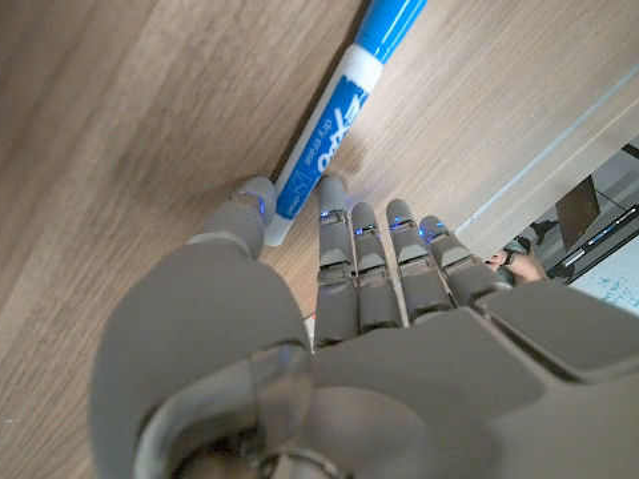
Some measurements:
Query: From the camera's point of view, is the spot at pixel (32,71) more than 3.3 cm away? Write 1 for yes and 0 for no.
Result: 1
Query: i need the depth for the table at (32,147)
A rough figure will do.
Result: Approx. 8 cm.
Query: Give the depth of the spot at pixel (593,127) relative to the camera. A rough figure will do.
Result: Approx. 30 cm.
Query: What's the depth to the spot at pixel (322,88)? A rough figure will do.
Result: Approx. 12 cm.
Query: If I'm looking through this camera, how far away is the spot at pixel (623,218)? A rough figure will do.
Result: Approx. 177 cm.
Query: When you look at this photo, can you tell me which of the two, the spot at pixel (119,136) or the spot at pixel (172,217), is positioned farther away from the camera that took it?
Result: The spot at pixel (172,217).
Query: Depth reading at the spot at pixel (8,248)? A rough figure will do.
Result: Approx. 9 cm.
